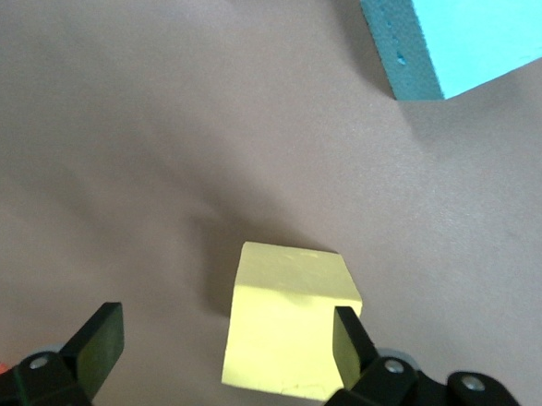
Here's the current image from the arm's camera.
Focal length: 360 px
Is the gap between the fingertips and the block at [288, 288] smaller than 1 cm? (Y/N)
N
